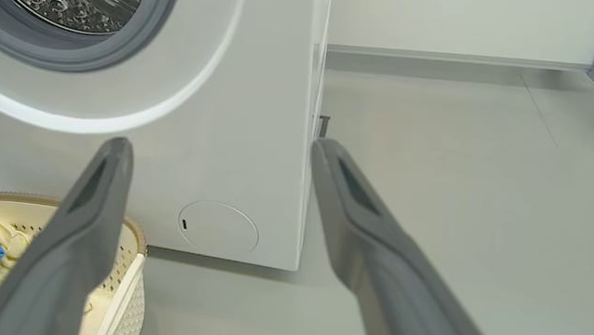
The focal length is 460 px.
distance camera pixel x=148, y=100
0.506 metres
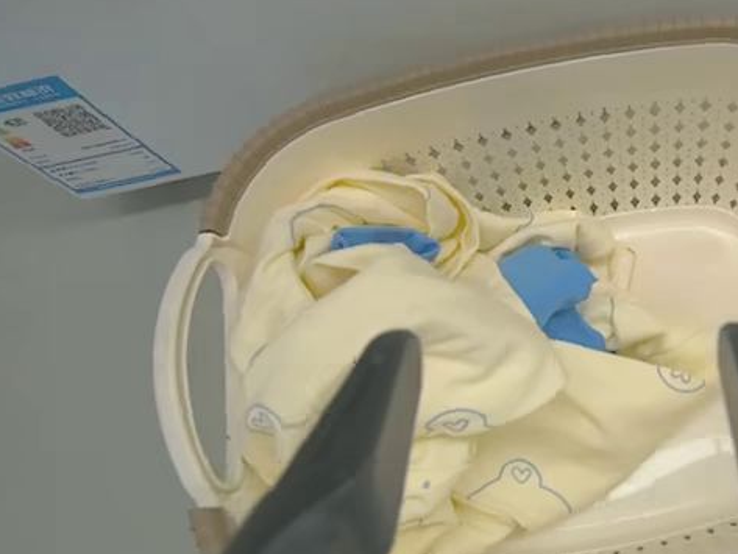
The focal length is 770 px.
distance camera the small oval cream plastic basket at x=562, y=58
0.328 metres
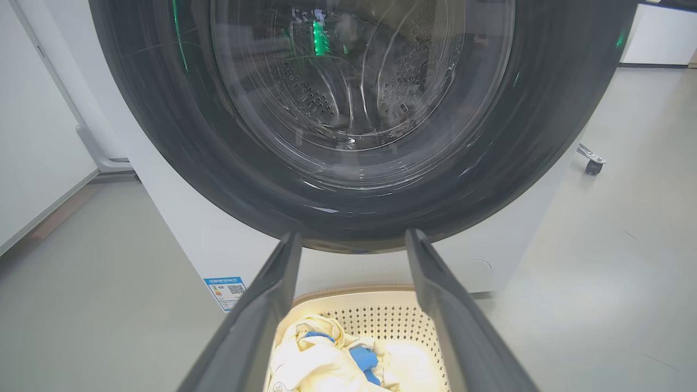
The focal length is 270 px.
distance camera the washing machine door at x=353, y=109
0.357 metres
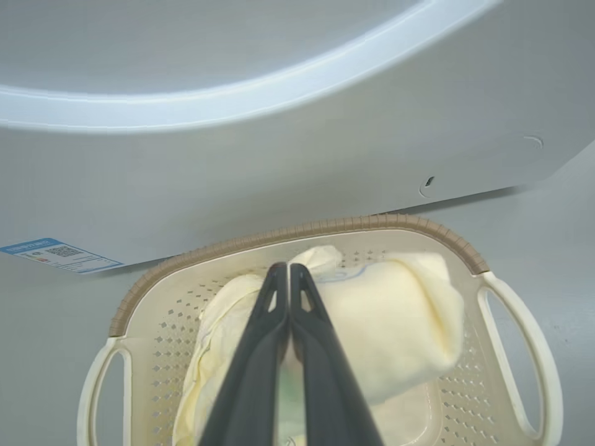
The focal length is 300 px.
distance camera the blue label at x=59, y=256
0.342 metres
